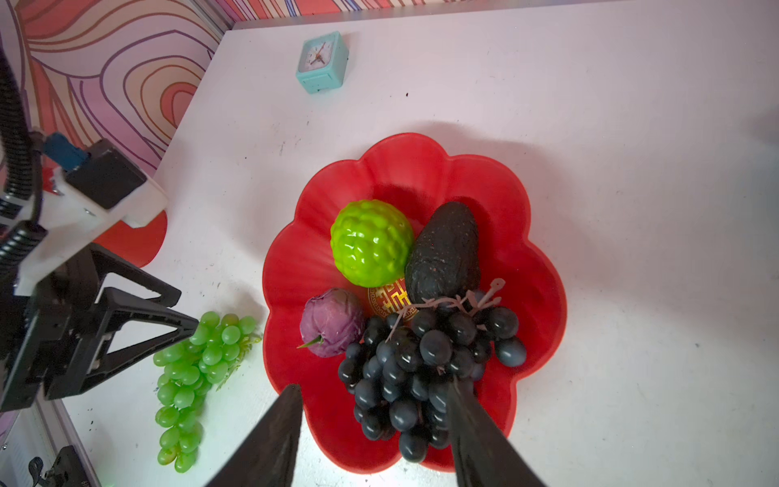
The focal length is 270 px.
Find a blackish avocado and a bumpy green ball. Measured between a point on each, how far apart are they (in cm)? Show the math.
Blackish avocado: at (442, 266), depth ~ 20.8 cm
Bumpy green ball: at (371, 232), depth ~ 22.9 cm
Offset in the image plane ~ 6.0 cm
Depth offset = 22.9 - 20.8 = 2.1 cm
Total distance = sqrt(offset in the image plane**2 + depth offset**2) = sqrt(6.0**2 + 2.1**2) = 6.4 cm
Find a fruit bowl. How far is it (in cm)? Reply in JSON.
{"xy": [404, 173], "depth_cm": 27.2}
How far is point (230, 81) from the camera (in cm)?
50.4
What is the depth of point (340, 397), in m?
0.24
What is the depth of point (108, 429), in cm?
37.8
